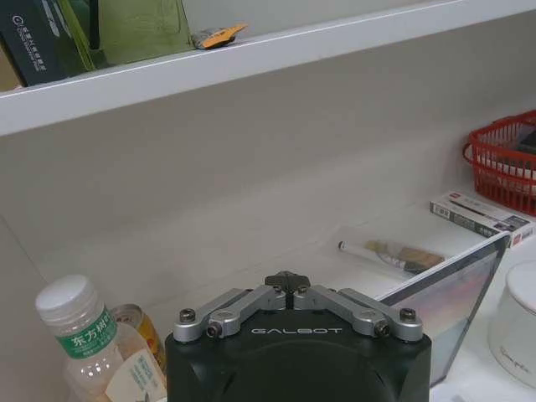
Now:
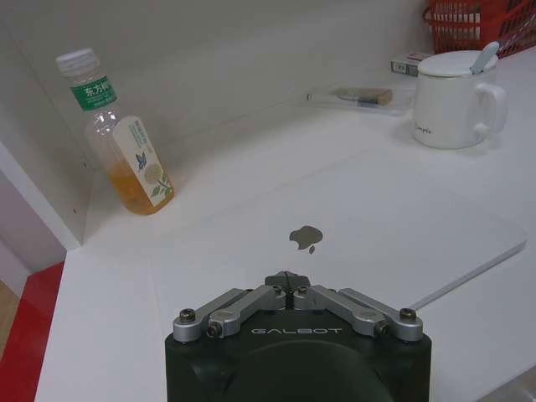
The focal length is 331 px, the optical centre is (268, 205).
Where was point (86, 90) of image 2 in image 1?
[75, 339]
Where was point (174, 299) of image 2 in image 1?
out of view
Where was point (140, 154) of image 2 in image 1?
[142, 398]
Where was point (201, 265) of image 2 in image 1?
out of view
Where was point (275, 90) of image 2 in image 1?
[301, 234]
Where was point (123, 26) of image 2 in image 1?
[131, 182]
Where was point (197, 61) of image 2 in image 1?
[214, 212]
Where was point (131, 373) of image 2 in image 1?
out of view
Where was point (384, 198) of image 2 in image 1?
out of view
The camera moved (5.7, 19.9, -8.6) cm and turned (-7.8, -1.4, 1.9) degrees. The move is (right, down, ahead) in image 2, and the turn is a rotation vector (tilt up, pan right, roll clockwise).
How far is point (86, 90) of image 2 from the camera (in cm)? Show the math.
Match in image 1: (75, 339)
Lens distortion: small
Corrected for the turn = (75, 339) rotated by (7.8, 1.4, -1.9) degrees = (97, 293)
Shift in y = 293 - 90 = 203 px
Pixels from centre = 293 - 205 = 88 px
Depth = (focal length · move down - pixels from centre · move ahead) / shift = (331 · 19.9 - 88 · (-8.6)) / 203 = (6586.9 - (-756.8)) / 203 = 7343.7 / 203 = 36.2 cm
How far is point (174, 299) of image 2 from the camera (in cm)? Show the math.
Match in image 1: out of view, so can't triangulate
Depth ≈ 29.9 cm
